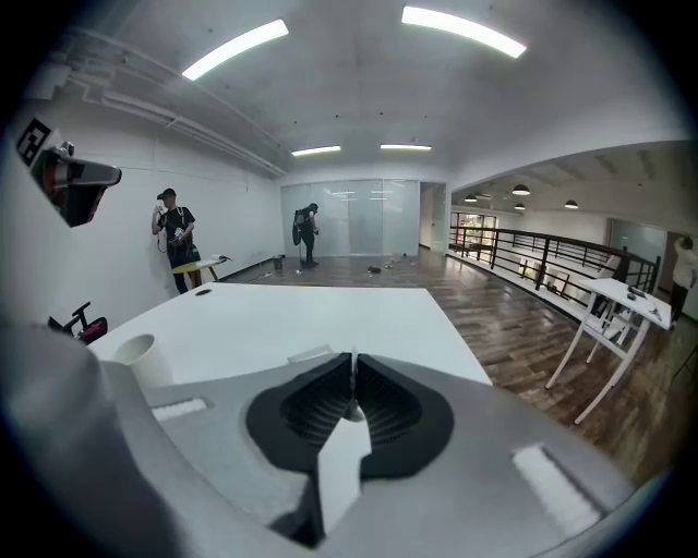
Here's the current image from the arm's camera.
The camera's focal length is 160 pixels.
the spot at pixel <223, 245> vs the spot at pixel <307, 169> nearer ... The spot at pixel <223, 245>.
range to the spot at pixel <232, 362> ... 0.2 m.
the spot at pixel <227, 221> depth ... 2.8 m.
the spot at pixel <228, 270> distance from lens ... 3.0 m.
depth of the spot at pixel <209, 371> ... 0.2 m.
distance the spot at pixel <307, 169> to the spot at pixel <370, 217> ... 2.3 m.
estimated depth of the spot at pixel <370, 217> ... 4.6 m.
